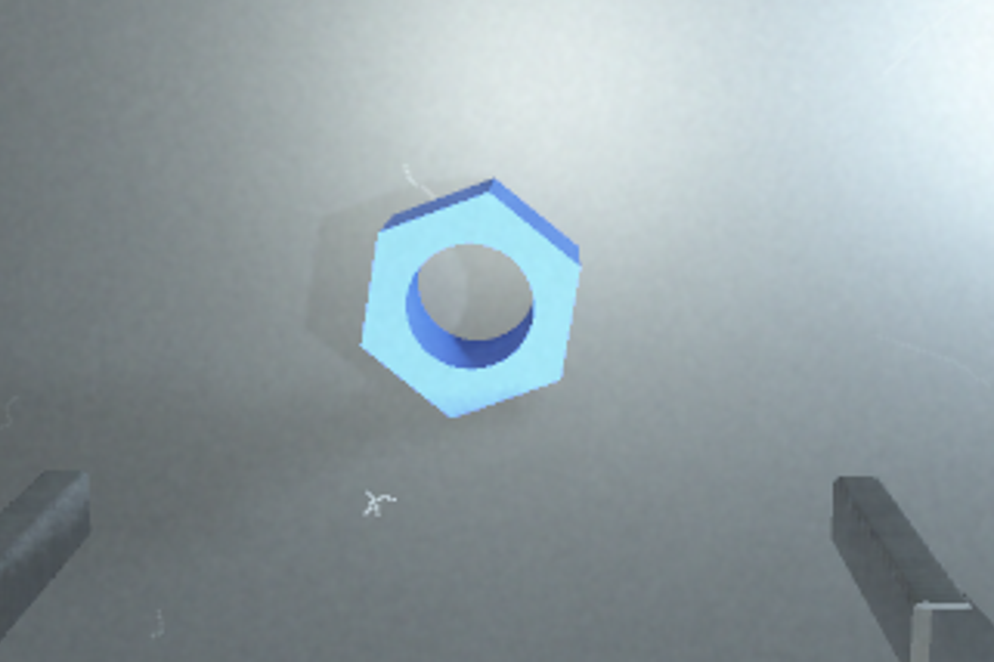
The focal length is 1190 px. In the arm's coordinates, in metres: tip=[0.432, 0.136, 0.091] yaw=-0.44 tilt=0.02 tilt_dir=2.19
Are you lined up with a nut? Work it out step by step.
Nut: at (447, 354)
Spot straight below the gripper: (484, 381)
Offset right in the image ≈ -0.007 m
Offset up in the image ≈ 0.003 m
Image right, in the arm's axes = (cos(yaw), sin(yaw)) = (cos(-0.44), sin(-0.44)) = (0.905, -0.426)
Image up, in the arm's axes = (-sin(yaw), cos(yaw)) = (0.426, 0.905)
Move = offset right * image right + offset up * image up = -0.007 * (0.905, -0.426) + 0.003 * (0.426, 0.905) = (-0.005, 0.006) m
Goal = tip + move = (0.432, 0.136) + (-0.005, 0.006) = (0.427, 0.142) m
Length of the move = sqrt((-0.005)^2 + 0.006^2) = 0.008 m
Lined up (within 0.02 m)? 0.008 < 0.02, so yes
